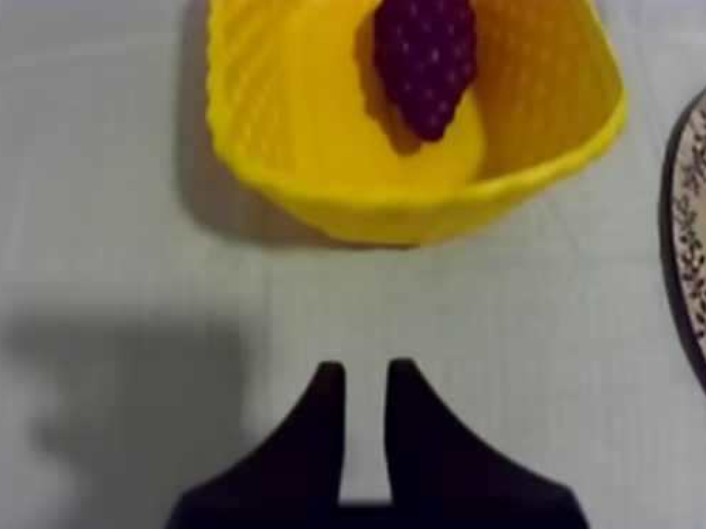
Operator: At which pixel can you see a yellow basket, and how far away, in cm?
Robot: 358,211, 22.4 centimeters
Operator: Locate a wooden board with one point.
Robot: I can't tell, because I don't see any wooden board.
